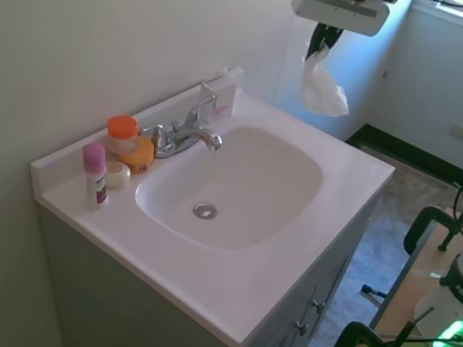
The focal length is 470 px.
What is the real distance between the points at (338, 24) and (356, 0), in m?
0.06
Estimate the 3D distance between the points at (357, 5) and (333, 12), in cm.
4.9
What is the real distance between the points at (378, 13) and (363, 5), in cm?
4.1
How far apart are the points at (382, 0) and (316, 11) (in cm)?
12.5
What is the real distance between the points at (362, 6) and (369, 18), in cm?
3.3
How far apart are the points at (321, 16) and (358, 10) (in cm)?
7.6
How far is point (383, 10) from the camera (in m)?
0.93
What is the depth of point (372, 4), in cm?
90.7
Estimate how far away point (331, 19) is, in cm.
93.0
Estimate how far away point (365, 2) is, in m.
0.91
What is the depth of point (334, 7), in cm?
91.2
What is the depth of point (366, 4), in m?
0.91
